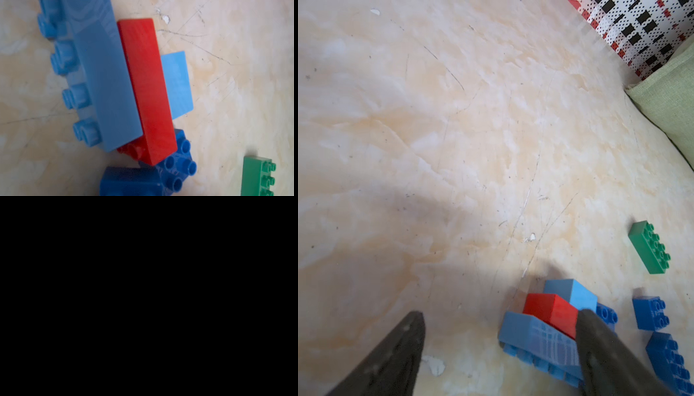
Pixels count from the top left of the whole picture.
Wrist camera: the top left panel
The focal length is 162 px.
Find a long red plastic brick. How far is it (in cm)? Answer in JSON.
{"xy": [145, 84], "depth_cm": 7.7}
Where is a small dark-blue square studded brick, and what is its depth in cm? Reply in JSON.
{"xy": [130, 186], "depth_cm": 7.9}
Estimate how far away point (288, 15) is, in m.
0.27
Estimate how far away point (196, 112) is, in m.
0.15
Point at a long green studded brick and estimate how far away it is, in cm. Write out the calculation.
Pixel: (256, 186)
Edge pixels: (241, 186), (269, 188)
Size in the image = √((269 − 241)² + (188 − 186)²) = 28 px
Real size ≈ 3.3 cm
Depth = focal length × real size / size in the image = 162 × 3.3 / 28 = 19.1 cm
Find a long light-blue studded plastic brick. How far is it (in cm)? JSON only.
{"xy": [103, 74], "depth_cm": 6.5}
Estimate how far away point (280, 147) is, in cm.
27.1
